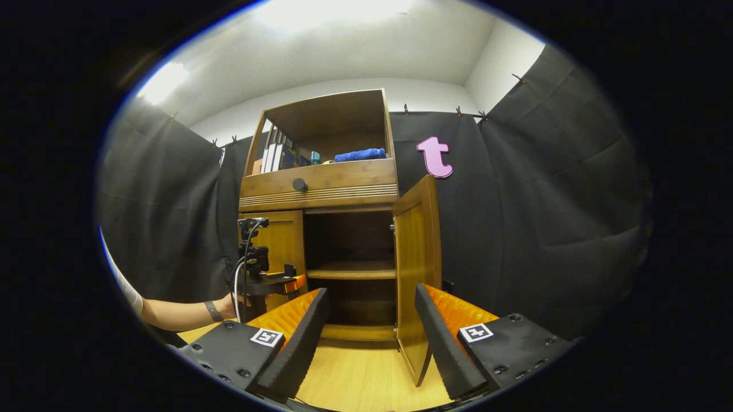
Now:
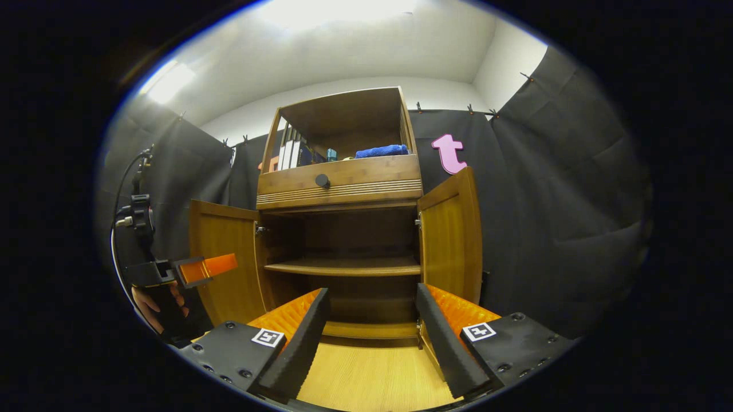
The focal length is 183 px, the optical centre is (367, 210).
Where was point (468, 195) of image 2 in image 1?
[427, 204]
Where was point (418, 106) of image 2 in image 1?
[405, 108]
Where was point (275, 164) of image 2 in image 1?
[259, 166]
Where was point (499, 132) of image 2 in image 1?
[487, 134]
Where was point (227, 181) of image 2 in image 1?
[215, 182]
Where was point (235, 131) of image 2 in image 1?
[226, 131]
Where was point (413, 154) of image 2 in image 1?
[390, 158]
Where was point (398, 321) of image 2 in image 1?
[377, 324]
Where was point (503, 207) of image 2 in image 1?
[488, 211]
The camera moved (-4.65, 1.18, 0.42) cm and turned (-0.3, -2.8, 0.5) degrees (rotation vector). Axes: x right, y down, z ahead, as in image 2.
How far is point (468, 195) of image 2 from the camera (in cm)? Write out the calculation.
Same point in image 1: (427, 204)
Lens distortion: too large to triangulate
Depth by eye ≈ 22.6 cm
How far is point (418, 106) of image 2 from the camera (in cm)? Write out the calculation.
Same point in image 1: (405, 108)
Lens distortion: too large to triangulate
Depth by eye ≈ 107.9 cm
